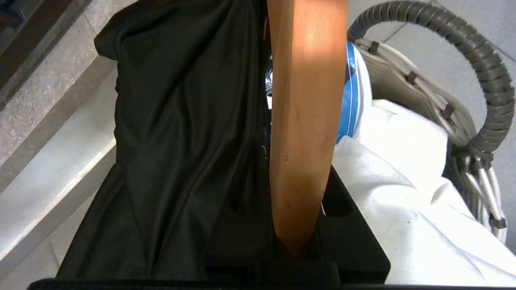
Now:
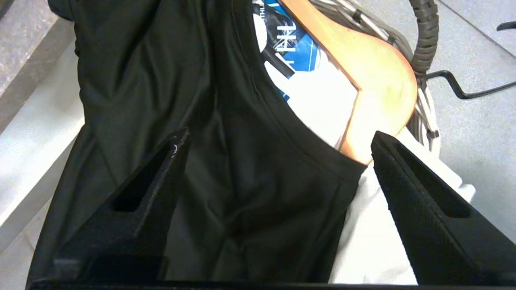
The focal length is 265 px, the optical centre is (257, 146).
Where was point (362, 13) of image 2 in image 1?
[417, 77]
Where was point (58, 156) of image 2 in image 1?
[91, 168]
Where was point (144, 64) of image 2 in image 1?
[180, 108]
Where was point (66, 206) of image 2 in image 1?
[88, 247]
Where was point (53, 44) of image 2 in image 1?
[96, 70]
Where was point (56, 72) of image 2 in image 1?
[96, 96]
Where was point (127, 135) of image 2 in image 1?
[156, 180]
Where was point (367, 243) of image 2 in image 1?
out of view
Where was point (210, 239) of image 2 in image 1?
out of view
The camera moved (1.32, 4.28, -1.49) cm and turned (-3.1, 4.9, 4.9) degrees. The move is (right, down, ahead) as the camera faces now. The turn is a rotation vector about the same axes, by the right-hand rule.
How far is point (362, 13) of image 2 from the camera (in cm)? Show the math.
In image 1: (417, 77)
Lens distortion: small
Without the rotation = (417, 77) rotated by (3.1, -4.9, -4.9) degrees = (383, 53)
Disparity in y = 53 - 13 = 40 px
Pixels from centre = 53 - 146 = -93 px
Depth = (focal length * move down - pixels from centre * move ahead) / disparity = (265 * 4.28 - (-93) * (-1.49)) / 40 = (1134.2 - 138.57) / 40 = 995.63 / 40 = 24.9 cm
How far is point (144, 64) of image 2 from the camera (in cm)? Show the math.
In image 1: (180, 108)
Lens distortion: small
Without the rotation = (180, 108) rotated by (3.1, -4.9, -4.9) degrees = (150, 100)
Disparity in y = 100 - 64 = 36 px
Pixels from centre = 100 - 146 = -46 px
Depth = (focal length * move down - pixels from centre * move ahead) / disparity = (265 * 4.28 - (-46) * (-1.49)) / 36 = (1134.2 - 68.54) / 36 = 1065.66 / 36 = 29.6 cm
